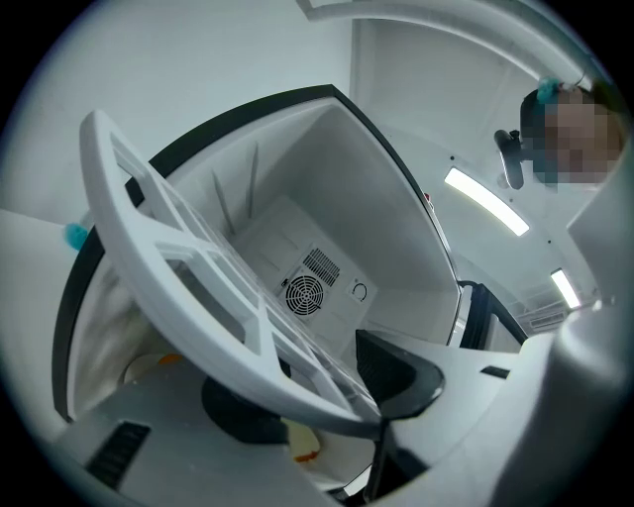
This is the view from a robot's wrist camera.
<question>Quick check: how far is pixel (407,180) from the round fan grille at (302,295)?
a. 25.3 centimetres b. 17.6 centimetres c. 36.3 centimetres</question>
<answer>a</answer>
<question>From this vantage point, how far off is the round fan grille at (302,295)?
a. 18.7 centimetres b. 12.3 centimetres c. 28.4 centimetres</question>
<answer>c</answer>
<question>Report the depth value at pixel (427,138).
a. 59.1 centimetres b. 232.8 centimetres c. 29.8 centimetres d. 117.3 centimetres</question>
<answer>d</answer>
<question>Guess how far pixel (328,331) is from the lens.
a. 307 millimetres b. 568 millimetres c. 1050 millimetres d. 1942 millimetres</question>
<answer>a</answer>
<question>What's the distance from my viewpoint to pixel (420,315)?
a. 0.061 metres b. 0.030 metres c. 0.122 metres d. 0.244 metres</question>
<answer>d</answer>
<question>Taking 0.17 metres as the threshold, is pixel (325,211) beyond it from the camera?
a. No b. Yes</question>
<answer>b</answer>
